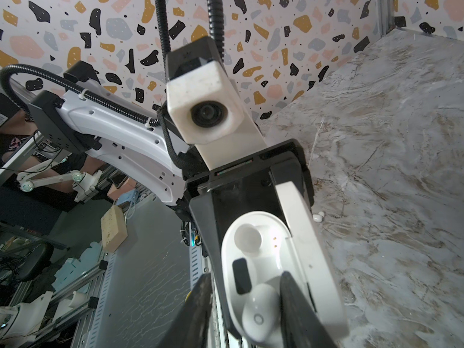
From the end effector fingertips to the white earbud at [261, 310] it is 1.3 centimetres.
